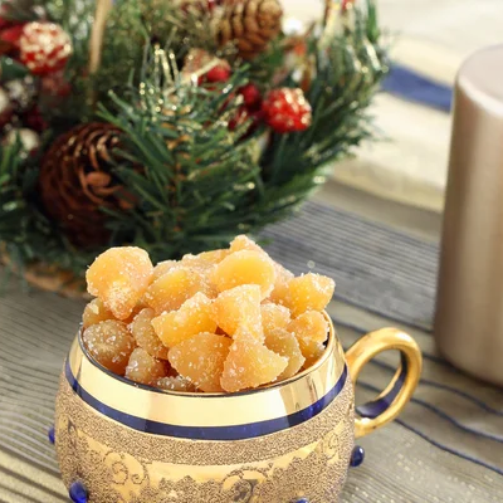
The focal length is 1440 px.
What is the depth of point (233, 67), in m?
0.558
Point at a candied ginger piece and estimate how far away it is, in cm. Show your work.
Position in the image: (120, 278)
Edge pixels: (108, 308), (133, 247)
Size in the image = √((133 − 108)² + (308 − 247)²) = 66 px
Real size ≈ 1.9 cm
Distance from the camera = focal length × real size ÷ size in the image = 1440 × 1.9 ÷ 66 = 41.5 cm
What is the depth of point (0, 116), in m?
0.557
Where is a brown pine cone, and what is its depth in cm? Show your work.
Position in the image: (83, 182)
Edge pixels: (81, 247), (84, 125)
Size in the image = √((84 − 81)² + (247 − 125)²) = 122 px
Real size ≈ 4.5 cm
Distance from the camera = focal length × real size ÷ size in the image = 1440 × 4.5 ÷ 122 = 53.1 cm
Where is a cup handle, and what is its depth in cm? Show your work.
Position in the image: (395, 386)
Edge pixels: (374, 430), (394, 328)
Size in the image = √((394 − 374)² + (430 − 328)²) = 104 px
Real size ≈ 3.3 cm
Distance from the camera = focal length × real size ÷ size in the image = 1440 × 3.3 ÷ 104 = 45.7 cm
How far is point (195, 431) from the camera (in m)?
0.400
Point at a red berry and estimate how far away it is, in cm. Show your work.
Position in the image: (44, 48)
Edge pixels: (29, 23), (58, 69)
Size in the image = √((58 − 29)² + (69 − 23)²) = 54 px
Real size ≈ 2.1 cm
Distance from the camera = focal length × real size ÷ size in the image = 1440 × 2.1 ÷ 54 = 56.0 cm
